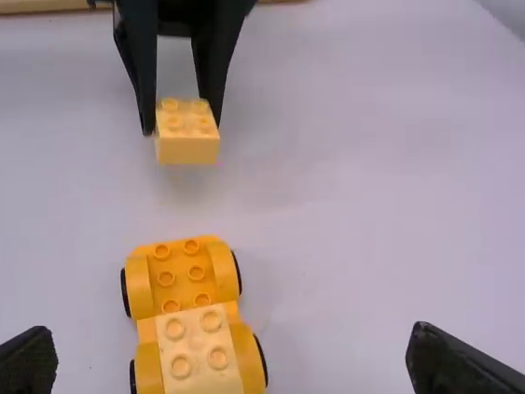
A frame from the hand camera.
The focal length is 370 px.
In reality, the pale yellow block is thirty-two millimetres wide.
